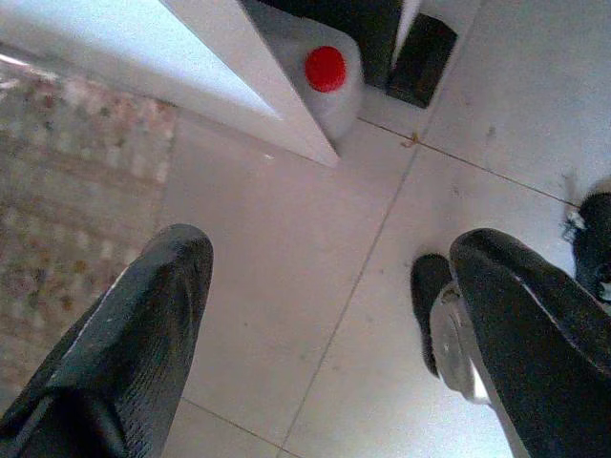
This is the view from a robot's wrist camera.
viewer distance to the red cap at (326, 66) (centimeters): 38
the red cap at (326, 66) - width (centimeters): 4
